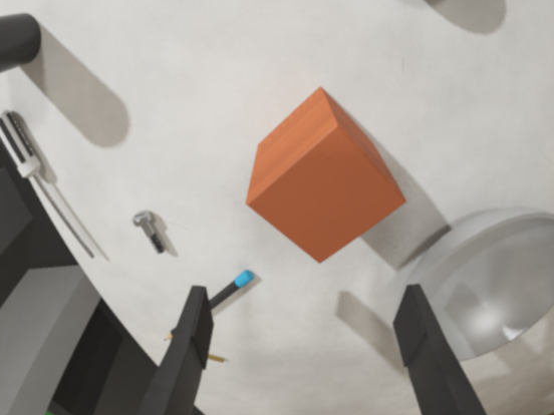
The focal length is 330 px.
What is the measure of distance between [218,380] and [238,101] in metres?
0.265

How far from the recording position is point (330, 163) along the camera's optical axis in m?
0.101

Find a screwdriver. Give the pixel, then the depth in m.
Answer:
(26,159), 0.150 m

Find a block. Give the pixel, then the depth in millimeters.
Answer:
[321,178], 104 millimeters

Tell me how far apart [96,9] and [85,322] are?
1.689m

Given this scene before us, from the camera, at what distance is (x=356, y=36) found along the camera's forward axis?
12.6 cm

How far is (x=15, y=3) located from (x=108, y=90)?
0.080 m

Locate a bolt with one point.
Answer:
(149,230)

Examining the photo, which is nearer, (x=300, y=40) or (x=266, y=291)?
(x=300, y=40)

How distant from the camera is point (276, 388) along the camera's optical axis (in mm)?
293

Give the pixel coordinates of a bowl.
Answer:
[496, 277]

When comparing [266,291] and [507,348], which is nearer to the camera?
[266,291]

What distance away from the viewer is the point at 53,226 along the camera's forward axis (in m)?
1.408

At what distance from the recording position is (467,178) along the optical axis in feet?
0.529

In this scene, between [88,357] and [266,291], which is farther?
[88,357]

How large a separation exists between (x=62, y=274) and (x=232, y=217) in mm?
1782

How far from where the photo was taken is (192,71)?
0.448 ft

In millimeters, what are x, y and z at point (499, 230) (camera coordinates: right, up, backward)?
(140, -15, -175)

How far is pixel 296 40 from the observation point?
0.421 feet

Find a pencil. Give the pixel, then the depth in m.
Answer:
[226,292], 0.204 m

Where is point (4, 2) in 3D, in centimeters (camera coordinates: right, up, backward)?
(-14.7, 11.1, -10.9)

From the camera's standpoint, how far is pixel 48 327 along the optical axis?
1.165 metres
